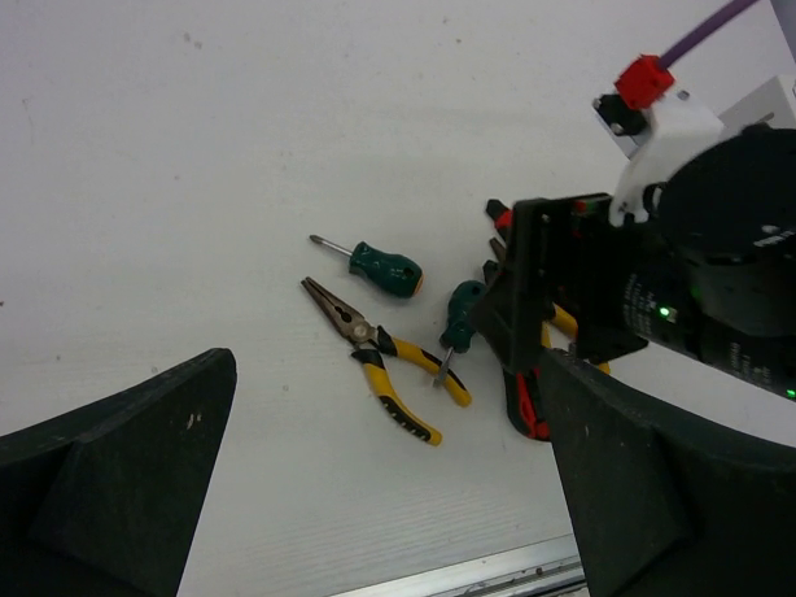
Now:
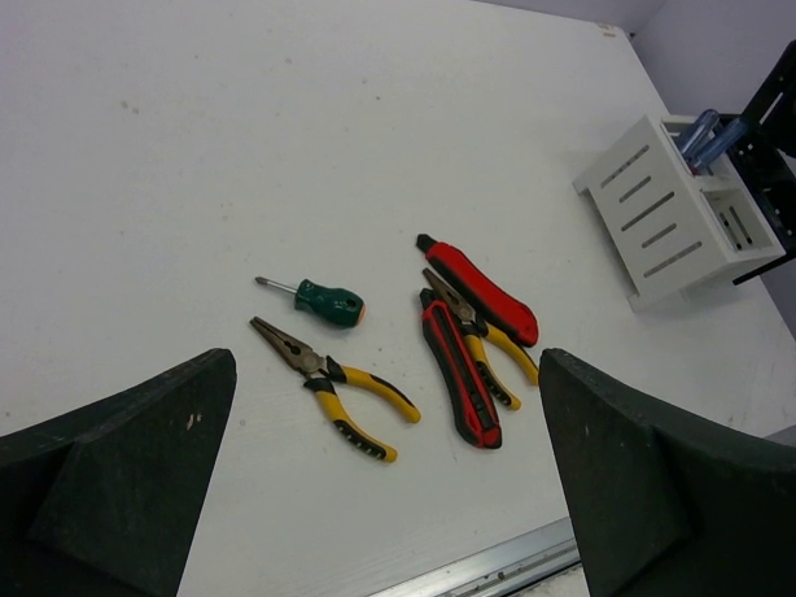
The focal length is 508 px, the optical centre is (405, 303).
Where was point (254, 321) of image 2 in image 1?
[306, 282]
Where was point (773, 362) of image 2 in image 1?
out of view
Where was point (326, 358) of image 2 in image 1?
[377, 329]
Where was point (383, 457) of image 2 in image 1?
[427, 439]
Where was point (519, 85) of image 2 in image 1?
[621, 31]
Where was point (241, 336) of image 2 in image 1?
[292, 297]
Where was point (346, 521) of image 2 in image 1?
[383, 499]
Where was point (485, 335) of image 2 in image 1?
[551, 318]
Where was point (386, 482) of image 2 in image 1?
[429, 464]
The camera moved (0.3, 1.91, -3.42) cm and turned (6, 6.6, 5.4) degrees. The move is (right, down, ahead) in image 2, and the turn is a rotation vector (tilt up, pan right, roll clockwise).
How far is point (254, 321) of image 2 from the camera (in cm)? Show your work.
In image 1: (306, 282)
Lens distortion: small
Corrected for the turn = (306, 282) rotated by (-6, -6.6, -5.4) degrees = (244, 348)
Parallax in y = 348 - 321 = 27 px
Pixels from centre = 348 - 303 = 45 px
Depth = (focal length * move down - pixels from centre * move ahead) / parallax = (508 * 1.91 - 45 * (-3.42)) / 27 = (970.28 - (-153.9)) / 27 = 1124.18 / 27 = 41.6 cm
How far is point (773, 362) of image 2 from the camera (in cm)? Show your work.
In image 1: out of view, so can't triangulate
Depth by eye: about 66.1 cm
